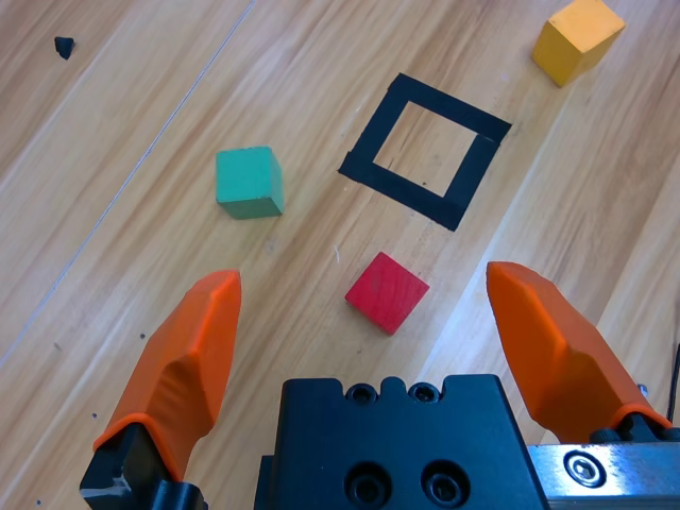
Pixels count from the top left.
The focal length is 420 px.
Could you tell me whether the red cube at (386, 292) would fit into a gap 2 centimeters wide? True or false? false
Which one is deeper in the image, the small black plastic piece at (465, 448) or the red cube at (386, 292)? red cube
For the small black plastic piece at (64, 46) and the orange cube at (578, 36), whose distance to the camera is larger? small black plastic piece
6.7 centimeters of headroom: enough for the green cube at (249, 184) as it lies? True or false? true
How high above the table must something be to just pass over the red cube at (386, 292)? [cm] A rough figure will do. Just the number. 4
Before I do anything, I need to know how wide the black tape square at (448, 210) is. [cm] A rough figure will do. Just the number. 10
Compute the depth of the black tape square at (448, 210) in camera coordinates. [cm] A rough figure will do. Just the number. 32
